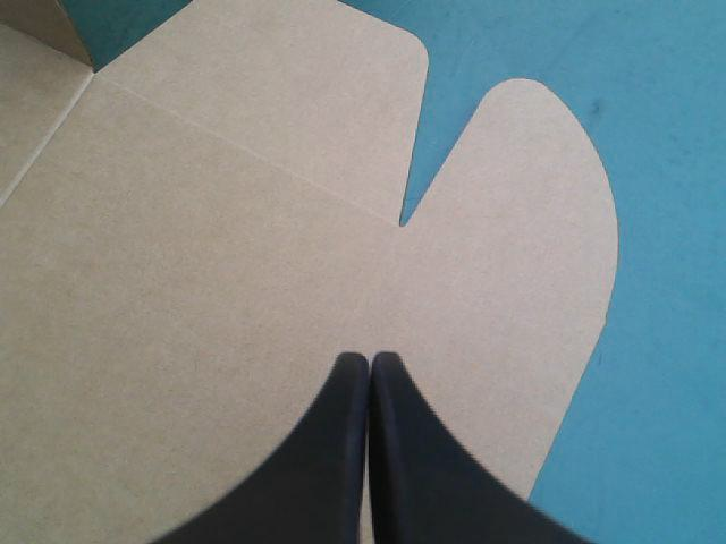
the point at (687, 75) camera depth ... 0.282 m
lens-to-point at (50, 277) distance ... 0.268 m
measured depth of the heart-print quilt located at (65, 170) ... heart-print quilt not visible
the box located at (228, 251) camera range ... 0.267 m
